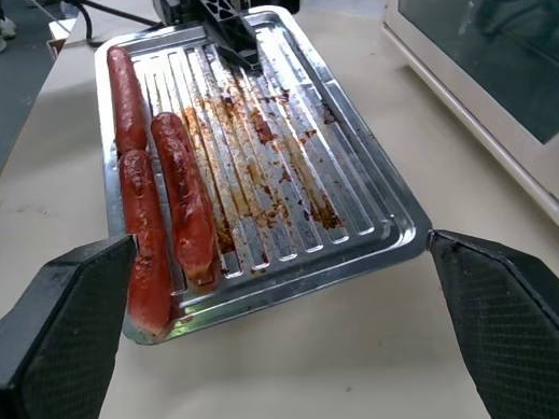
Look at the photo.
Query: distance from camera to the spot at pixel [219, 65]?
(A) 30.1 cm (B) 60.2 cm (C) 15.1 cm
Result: A
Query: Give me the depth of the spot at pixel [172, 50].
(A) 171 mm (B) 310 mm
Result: B
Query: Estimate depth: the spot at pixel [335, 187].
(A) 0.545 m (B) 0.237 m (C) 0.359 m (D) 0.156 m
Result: B
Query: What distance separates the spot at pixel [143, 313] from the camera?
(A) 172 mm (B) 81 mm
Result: A
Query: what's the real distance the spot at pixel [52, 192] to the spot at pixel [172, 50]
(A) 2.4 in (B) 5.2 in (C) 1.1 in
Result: B
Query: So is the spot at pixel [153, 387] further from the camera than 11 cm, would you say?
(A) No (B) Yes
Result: B
